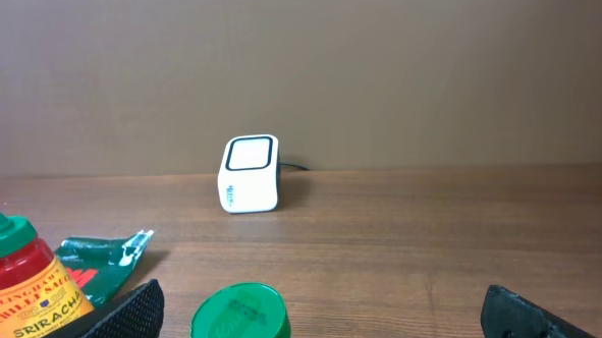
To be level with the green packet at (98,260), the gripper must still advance 249mm.
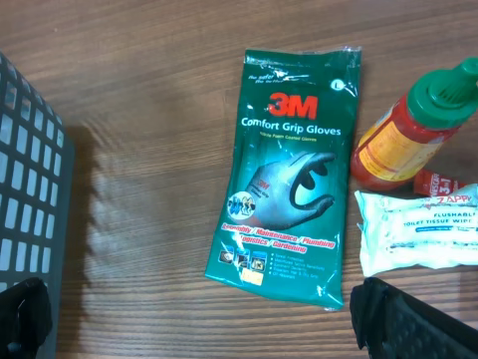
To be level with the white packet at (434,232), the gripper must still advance 175mm.
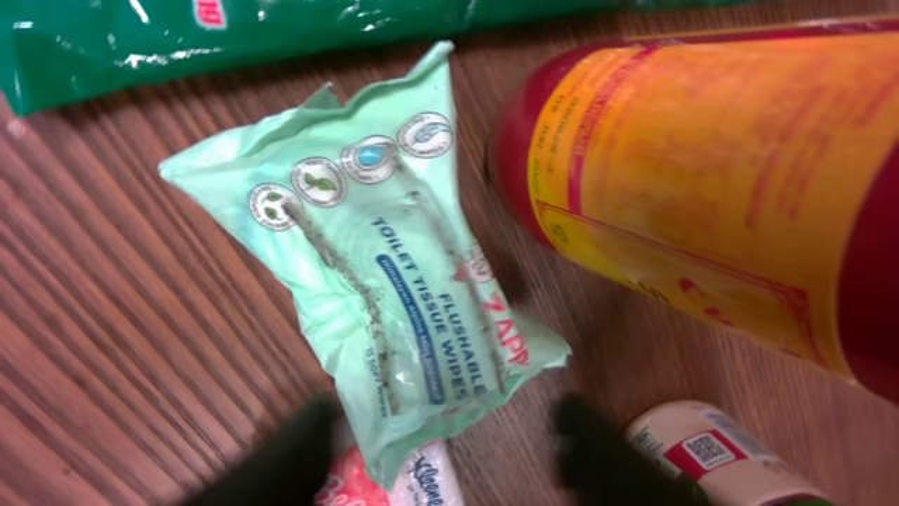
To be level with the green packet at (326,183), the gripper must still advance 42mm.
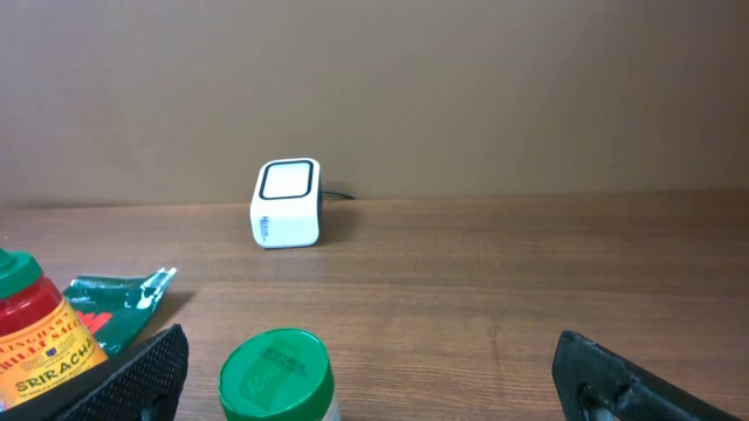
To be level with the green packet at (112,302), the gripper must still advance 248mm.
